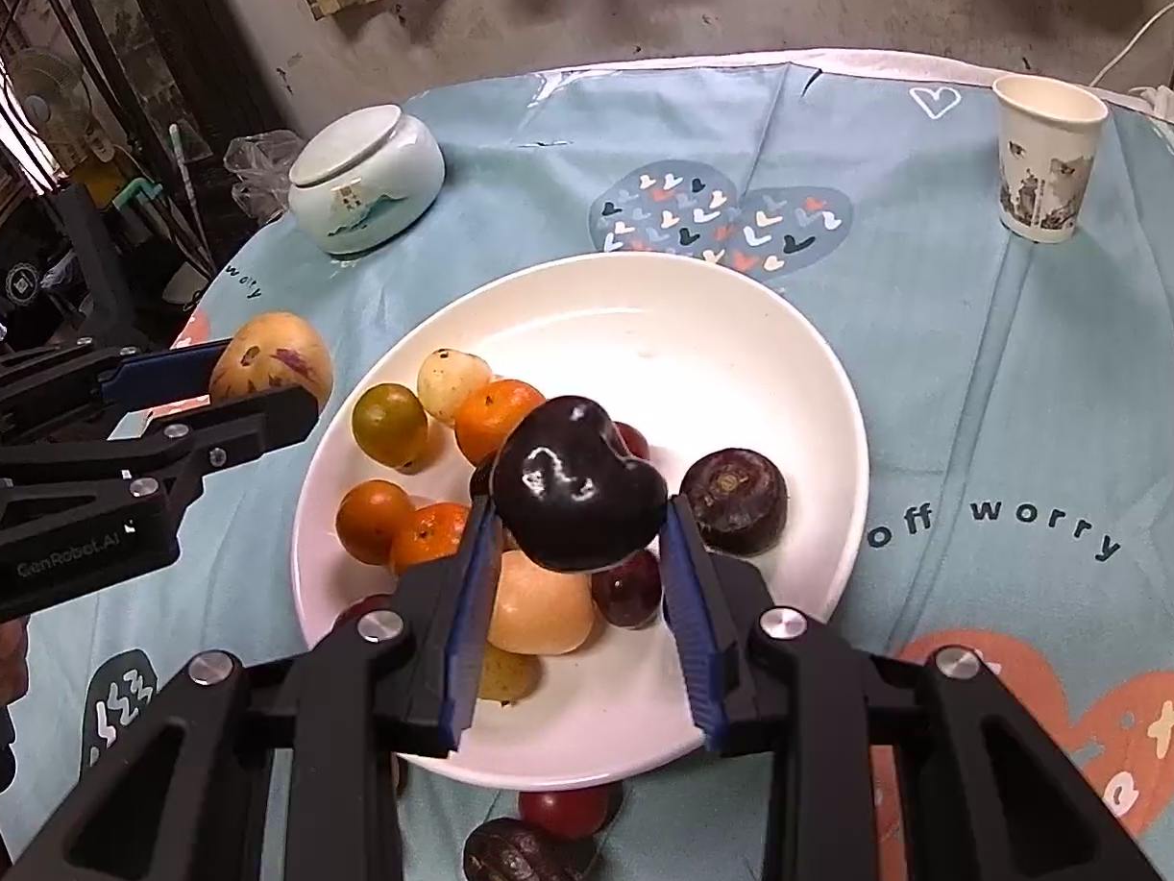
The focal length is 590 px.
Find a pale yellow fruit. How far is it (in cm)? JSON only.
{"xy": [451, 383], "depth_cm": 27.6}
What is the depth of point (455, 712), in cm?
7.0
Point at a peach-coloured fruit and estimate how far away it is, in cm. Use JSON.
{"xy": [540, 602], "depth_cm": 18.6}
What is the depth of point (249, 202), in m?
1.12
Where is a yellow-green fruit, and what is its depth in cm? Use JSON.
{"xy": [391, 422], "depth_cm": 27.4}
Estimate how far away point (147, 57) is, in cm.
109.4
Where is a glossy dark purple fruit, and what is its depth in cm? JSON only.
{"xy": [575, 497], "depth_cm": 10.9}
